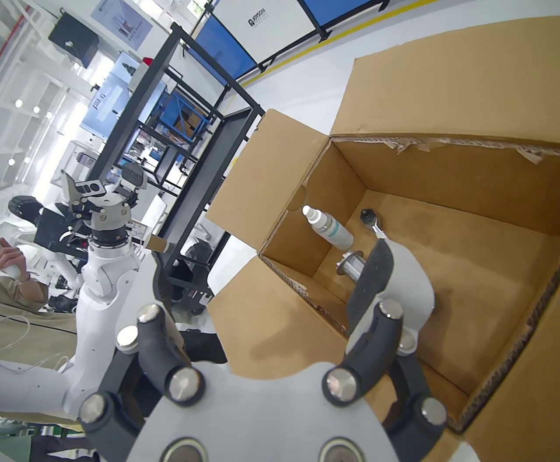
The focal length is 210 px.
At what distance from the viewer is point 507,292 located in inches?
9.54

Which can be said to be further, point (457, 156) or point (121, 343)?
point (457, 156)

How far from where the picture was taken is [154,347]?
68mm

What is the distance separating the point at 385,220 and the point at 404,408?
369 mm

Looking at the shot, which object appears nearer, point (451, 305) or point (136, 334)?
point (136, 334)

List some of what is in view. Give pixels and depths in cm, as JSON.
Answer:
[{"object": "small white bottle", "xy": [330, 226], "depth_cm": 35.5}, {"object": "open cardboard box", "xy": [437, 78], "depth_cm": 22.2}, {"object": "ratchet", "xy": [371, 221], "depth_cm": 39.0}, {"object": "short metal socket", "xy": [349, 264], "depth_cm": 34.8}]

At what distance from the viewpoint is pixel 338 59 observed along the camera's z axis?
1932 mm

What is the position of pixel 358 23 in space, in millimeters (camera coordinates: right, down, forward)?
(837, -2134, 1975)

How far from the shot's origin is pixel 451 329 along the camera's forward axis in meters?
0.27

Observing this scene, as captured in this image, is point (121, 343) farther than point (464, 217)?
No

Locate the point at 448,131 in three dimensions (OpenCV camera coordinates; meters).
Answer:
(0.180, -0.105, 0.209)

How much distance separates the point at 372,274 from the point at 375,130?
0.26 meters

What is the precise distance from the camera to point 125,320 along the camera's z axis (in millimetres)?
82

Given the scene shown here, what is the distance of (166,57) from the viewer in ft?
2.01

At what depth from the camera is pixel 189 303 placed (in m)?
1.70

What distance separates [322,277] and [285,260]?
0.10 meters

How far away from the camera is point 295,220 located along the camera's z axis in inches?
14.23

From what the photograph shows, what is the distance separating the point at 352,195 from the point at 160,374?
41.6 centimetres
